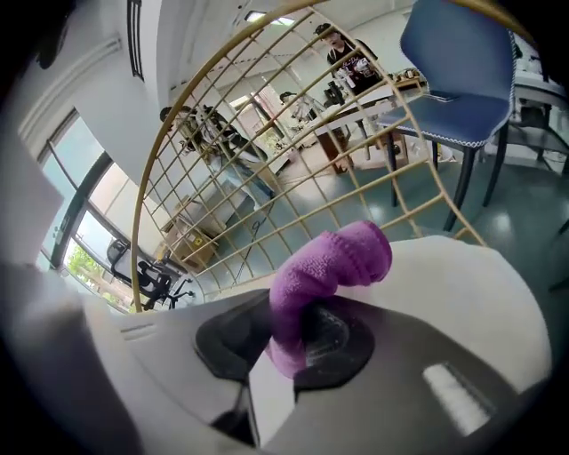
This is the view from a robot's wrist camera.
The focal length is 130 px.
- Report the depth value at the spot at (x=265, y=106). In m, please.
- 2.88m from the camera.
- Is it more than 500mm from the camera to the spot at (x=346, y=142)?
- Yes.
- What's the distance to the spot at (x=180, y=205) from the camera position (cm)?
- Roughly 165cm from the viewpoint.
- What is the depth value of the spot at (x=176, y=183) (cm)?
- That's 183cm.
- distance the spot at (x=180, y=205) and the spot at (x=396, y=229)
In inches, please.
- approx 93in
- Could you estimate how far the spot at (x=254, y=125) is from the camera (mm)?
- Close to 2833mm.
